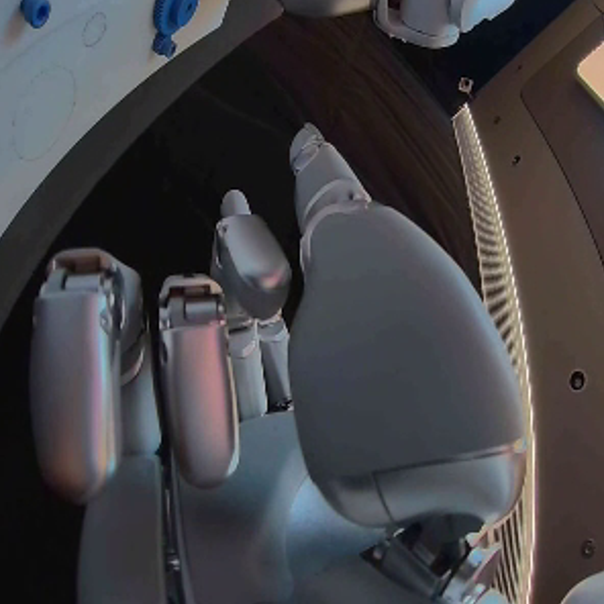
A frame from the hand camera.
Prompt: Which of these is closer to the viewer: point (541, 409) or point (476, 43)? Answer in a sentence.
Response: Looking at point (541, 409) and point (476, 43), what sits nearer the lens is point (541, 409).

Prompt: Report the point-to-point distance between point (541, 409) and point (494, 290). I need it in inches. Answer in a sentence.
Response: The vector from point (541, 409) to point (494, 290) has a length of 24 inches.

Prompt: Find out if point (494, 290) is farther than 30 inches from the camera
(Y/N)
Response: Y.

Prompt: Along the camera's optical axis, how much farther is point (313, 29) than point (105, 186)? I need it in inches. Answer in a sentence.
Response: Compared with point (105, 186), point (313, 29) is farther from the lens by 39 inches.

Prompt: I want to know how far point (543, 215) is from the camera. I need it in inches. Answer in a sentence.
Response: The estimated depth of point (543, 215) from the camera is 47 inches.

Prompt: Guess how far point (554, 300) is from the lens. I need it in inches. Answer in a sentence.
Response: Seen from the camera, point (554, 300) lies at a depth of 40 inches.

